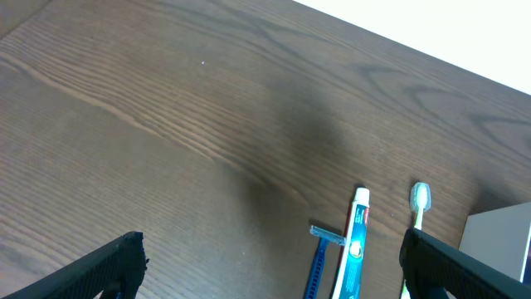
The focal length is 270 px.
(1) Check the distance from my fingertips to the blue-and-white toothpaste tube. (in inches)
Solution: About 10.2 in
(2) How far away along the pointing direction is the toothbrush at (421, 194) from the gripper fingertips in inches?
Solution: About 8.5 in
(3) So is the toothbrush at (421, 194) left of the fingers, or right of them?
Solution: Right
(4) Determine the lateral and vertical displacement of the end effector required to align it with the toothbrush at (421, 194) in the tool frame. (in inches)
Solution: 7.8 in to the right, then 5.2 in down
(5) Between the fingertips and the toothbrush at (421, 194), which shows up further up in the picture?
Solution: The toothbrush at (421, 194)
